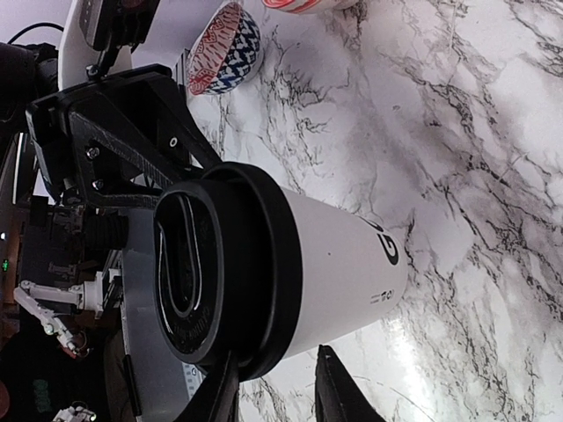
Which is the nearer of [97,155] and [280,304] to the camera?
[280,304]

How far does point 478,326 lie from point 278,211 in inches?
4.88

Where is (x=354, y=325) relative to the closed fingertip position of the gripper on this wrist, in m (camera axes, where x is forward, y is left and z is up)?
(0.031, -0.034, 0.000)

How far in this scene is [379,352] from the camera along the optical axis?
6.56 inches

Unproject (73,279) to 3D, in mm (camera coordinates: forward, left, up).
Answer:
(2264, 1803, -630)

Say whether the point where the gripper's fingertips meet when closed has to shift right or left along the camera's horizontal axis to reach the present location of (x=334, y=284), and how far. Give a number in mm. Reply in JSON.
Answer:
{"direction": "right", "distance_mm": 20}

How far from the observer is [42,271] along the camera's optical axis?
7.915 ft

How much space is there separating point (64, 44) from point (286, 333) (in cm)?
18.5

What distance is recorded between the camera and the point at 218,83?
290mm

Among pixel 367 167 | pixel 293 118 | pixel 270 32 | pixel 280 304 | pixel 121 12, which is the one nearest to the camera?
pixel 280 304

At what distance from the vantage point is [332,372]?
75mm

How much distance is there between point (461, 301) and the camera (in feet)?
0.441

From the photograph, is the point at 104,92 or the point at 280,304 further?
the point at 104,92

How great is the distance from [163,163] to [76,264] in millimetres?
3112

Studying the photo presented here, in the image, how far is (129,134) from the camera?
0.129 m

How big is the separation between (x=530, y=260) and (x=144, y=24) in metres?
0.228

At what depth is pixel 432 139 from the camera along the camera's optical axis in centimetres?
16.0

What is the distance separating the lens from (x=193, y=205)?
99 millimetres

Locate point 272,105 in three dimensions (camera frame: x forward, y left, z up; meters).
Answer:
(0.292, 0.002, 0.103)

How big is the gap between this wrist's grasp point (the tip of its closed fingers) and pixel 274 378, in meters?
0.172

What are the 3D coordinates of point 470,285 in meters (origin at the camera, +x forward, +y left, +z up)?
(0.132, -0.102, -0.040)

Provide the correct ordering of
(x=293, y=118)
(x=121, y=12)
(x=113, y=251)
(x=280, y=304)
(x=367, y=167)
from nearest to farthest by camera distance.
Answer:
(x=280, y=304) < (x=121, y=12) < (x=367, y=167) < (x=293, y=118) < (x=113, y=251)

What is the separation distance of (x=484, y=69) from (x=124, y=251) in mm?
836

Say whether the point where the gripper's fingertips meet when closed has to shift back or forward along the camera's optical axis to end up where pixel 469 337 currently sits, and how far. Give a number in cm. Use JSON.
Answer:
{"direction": "forward", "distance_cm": 3.3}

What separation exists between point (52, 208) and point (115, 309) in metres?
2.754

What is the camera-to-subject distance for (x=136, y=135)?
0.429 feet
